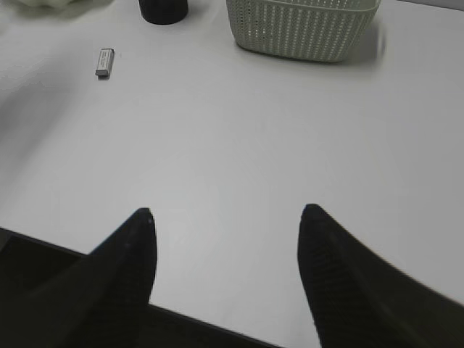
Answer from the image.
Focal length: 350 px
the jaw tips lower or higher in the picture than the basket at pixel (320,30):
lower
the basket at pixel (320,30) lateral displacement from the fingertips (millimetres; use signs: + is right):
+124
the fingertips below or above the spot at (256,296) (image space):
above
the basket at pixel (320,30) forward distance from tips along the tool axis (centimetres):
39.0
